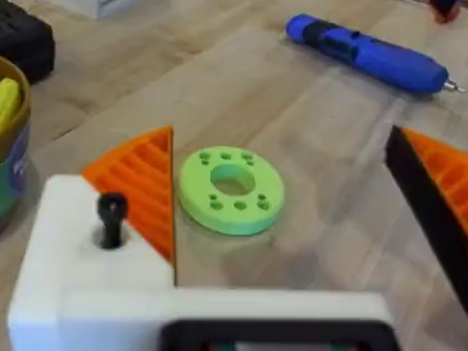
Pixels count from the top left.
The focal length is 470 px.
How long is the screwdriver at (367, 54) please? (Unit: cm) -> approx. 23.2 centimeters
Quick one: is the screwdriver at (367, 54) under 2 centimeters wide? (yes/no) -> no
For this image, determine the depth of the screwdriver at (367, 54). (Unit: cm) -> approx. 57.6 centimeters
